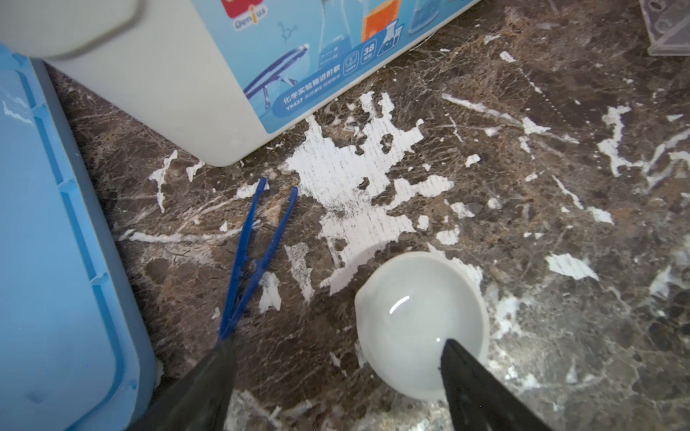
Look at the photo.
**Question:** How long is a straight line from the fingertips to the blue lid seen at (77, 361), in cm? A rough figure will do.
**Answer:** 17 centimetres

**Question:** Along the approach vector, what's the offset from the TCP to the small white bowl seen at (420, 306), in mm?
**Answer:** 35 millimetres

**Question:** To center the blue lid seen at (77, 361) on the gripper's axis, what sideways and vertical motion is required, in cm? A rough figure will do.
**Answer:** 16 centimetres left and 5 centimetres down

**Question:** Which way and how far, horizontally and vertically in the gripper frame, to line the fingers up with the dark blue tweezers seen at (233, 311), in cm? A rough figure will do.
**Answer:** 6 centimetres left and 3 centimetres down

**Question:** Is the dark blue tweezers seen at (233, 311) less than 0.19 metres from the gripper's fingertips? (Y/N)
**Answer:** Y

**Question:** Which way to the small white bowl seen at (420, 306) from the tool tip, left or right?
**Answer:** right

